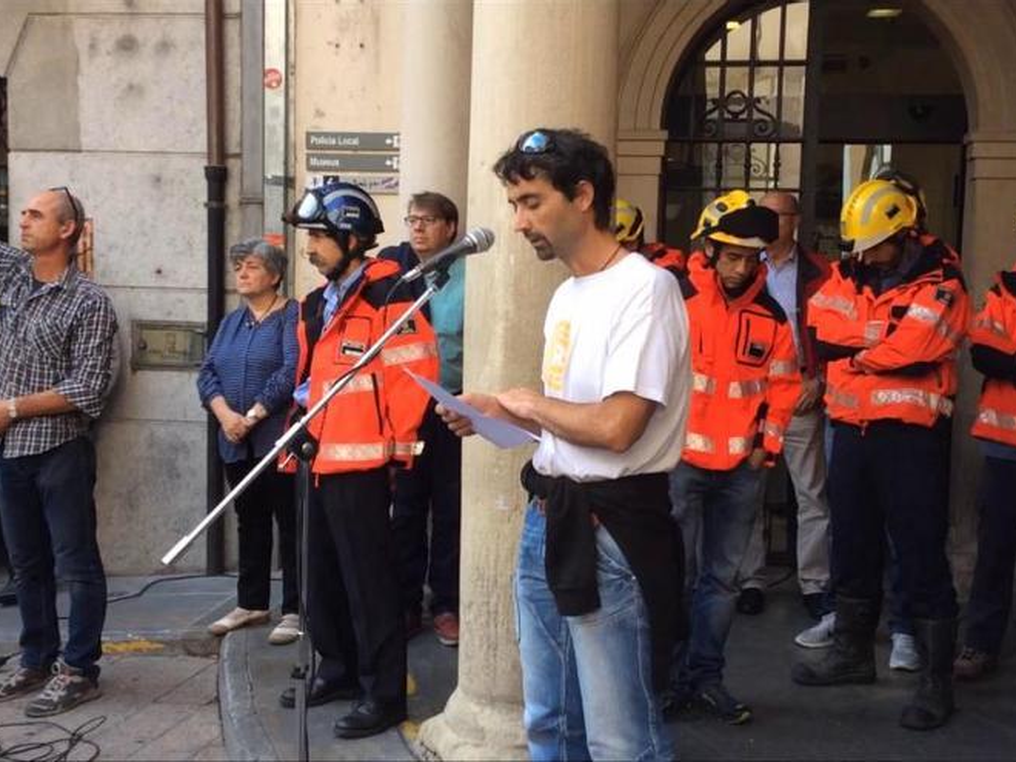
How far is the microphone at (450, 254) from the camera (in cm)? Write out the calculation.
Edge pixels: (402, 276), (495, 236)
True size parallel to the image plane ≈ 28.3 cm
Size in pixels = √((495 - 402)² + (276 - 236)²) = 101 px
Focal length ≈ 1240 px
Distance from the camera = focal length × true size / size in pixels = 1240 × 28.3 / 101 = 347.4 cm
